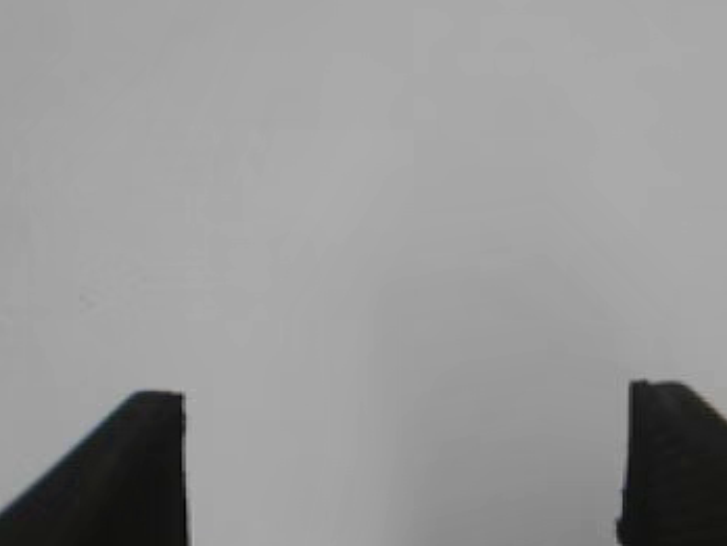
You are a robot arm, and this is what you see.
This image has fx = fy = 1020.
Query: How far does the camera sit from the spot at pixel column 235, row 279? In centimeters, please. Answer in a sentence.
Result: From where the picture was taken, the spot at pixel column 235, row 279 is about 42.0cm away.
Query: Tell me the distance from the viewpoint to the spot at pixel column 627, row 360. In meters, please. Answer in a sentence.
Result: The depth of the spot at pixel column 627, row 360 is 0.382m.
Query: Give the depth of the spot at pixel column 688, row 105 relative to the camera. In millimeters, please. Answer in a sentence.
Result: From the lens, the spot at pixel column 688, row 105 is about 449mm away.
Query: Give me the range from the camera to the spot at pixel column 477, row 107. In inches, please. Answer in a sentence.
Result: The camera sees the spot at pixel column 477, row 107 at a depth of 18.1in.
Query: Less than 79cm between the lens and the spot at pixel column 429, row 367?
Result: yep
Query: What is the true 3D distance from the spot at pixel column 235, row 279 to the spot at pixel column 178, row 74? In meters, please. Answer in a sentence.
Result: Measured in 3D, the distance from the spot at pixel column 235, row 279 to the spot at pixel column 178, row 74 is 0.123m.
